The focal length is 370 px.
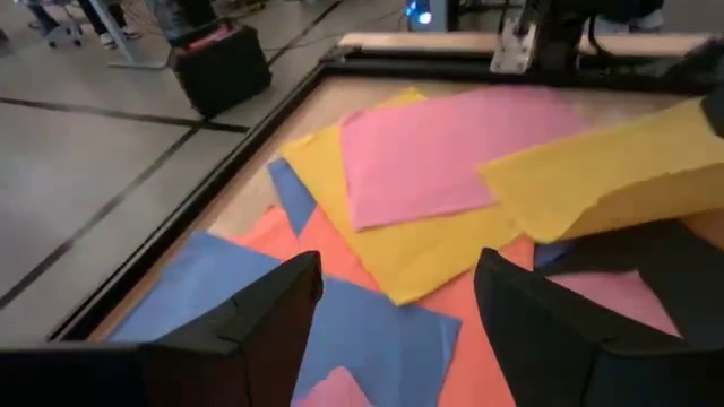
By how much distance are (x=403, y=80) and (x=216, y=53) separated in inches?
71.64

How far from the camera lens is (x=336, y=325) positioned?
0.324m

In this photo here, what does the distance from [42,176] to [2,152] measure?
60.2 cm

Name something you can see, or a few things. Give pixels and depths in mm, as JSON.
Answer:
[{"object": "blue sheet", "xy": [373, 339], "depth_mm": 309}]

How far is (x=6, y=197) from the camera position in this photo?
6.484 feet

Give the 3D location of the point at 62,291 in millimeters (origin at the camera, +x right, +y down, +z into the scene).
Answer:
(-1205, 337, 1445)

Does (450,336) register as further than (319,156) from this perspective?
No

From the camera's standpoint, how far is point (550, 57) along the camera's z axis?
0.505 metres

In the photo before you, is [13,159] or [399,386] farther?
[13,159]

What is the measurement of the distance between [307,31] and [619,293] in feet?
9.944

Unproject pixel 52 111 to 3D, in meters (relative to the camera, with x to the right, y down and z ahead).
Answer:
(-2.320, -0.709, 2.690)

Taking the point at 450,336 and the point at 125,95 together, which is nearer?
the point at 450,336

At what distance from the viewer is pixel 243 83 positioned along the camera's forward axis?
222.3 cm

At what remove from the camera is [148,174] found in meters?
1.900

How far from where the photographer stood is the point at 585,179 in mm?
377

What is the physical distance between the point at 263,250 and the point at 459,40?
0.512 m

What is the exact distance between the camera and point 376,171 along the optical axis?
45.7cm

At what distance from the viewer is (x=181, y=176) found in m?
1.835
